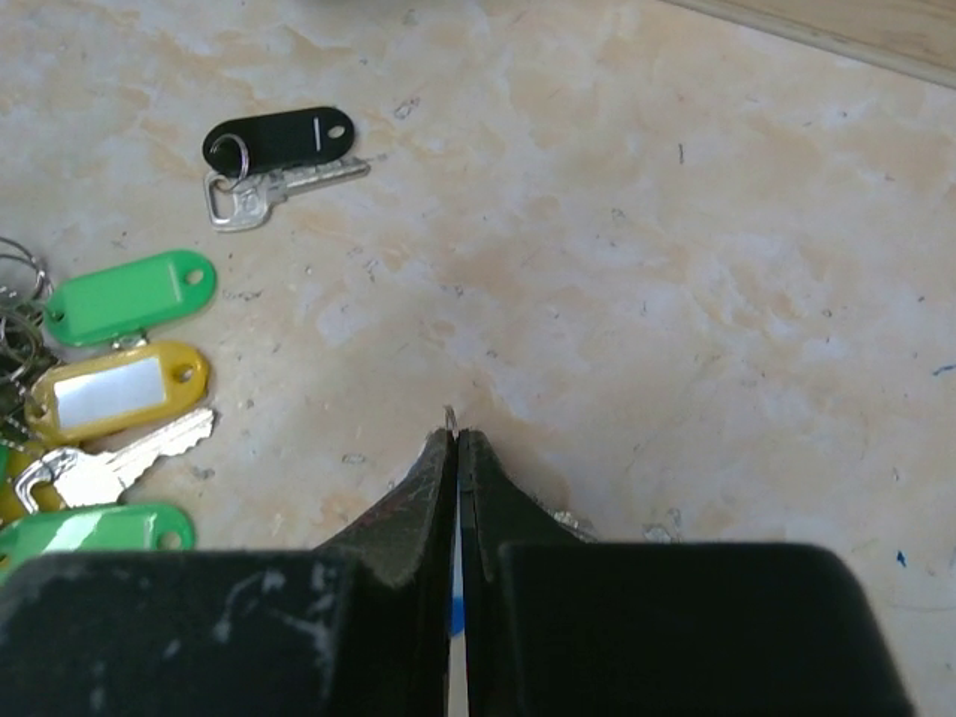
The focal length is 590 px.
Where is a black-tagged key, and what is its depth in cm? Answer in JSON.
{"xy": [314, 135], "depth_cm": 18.9}
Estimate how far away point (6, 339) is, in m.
0.164
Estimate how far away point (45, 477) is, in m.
0.157
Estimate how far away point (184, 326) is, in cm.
17.6
